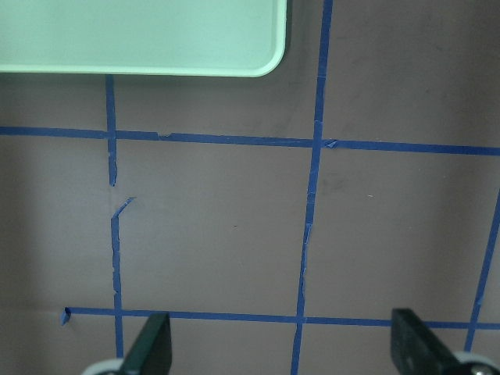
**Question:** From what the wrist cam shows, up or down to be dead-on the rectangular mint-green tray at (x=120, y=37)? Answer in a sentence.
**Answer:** Pointing the TCP at the rectangular mint-green tray means moving it in the image up.

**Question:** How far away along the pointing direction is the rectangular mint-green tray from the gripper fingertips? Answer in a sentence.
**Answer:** The approach depth from the fingertips to the rectangular mint-green tray is about 10.1 in.

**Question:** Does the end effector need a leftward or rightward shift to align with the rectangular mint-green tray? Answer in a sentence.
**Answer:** For alignment with the rectangular mint-green tray, the direction of travel is left.

